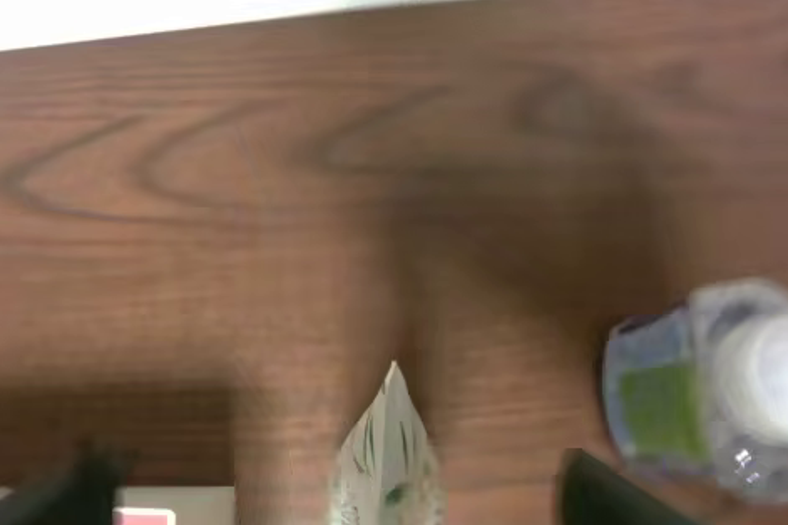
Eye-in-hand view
Input: So is the bottle left of the fingers, or right of them?
Output: The answer is right.
Input: how far ahead of the gripper tips is the bottle along its axis
Answer in centimeters.
Output: That'd be 7.7 cm.
